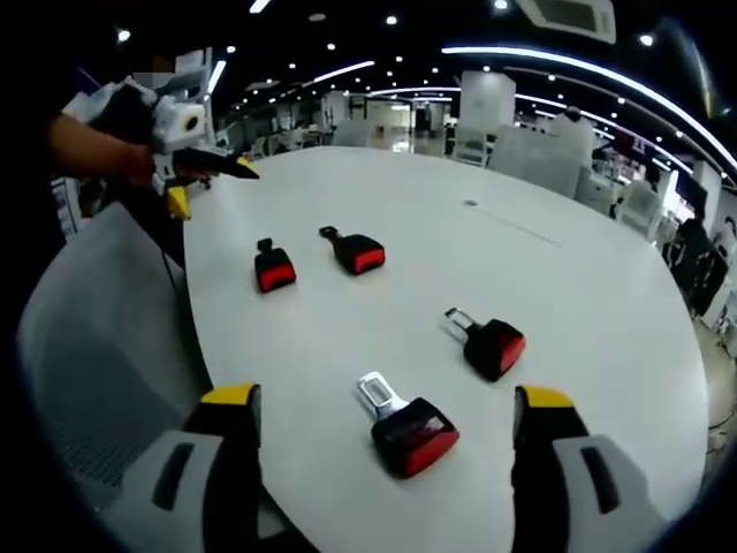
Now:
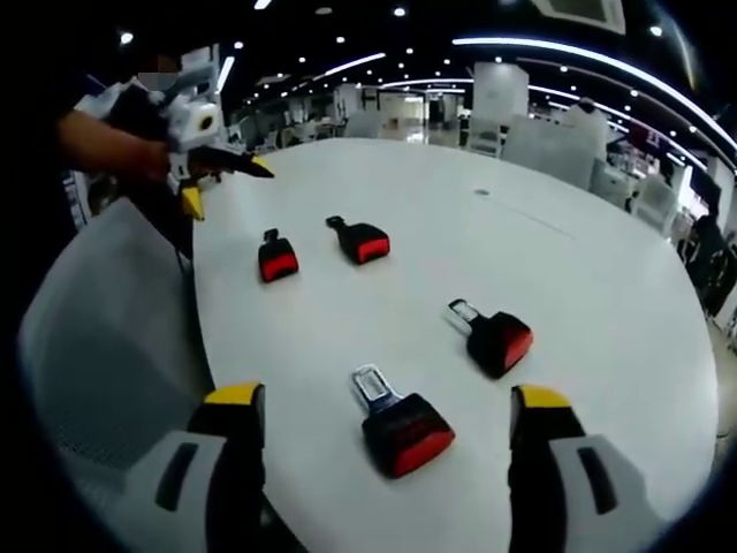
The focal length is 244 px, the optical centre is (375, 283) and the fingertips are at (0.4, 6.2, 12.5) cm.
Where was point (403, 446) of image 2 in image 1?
[411, 447]
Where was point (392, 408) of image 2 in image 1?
[398, 412]
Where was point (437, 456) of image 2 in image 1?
[443, 456]
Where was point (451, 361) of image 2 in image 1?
[449, 367]
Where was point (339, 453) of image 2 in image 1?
[346, 457]
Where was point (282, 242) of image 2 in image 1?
[278, 252]
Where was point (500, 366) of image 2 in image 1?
[496, 371]
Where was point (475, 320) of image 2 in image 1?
[470, 328]
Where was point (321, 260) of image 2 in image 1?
[317, 271]
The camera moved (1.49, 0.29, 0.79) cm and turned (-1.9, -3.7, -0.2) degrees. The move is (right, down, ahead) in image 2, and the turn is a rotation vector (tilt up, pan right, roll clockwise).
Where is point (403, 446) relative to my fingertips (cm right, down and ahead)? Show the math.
Match in image 1: (411, 447)
Lens distortion: too large to triangulate
Estimated depth ≈ 12.3 cm
Right of the camera ≈ 1.7 cm
Down from the camera ≈ 9.8 cm
From the fingertips = (right, down, depth) - fingertips = (1.7, 9.8, 12.3) - (0.4, 6.2, 12.5) = (1.3, 3.6, -0.2) cm
Between the fingers? no
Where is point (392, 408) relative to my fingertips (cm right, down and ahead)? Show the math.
Match in image 1: (398, 412)
Lens distortion: too large to triangulate
Estimated depth ≈ 14.6 cm
Right of the camera ≈ 1.1 cm
Down from the camera ≈ 8.2 cm
From the fingertips = (right, down, depth) - fingertips = (1.1, 8.2, 14.6) - (0.4, 6.2, 12.5) = (0.7, 2.0, 2.1) cm
Between the fingers? no
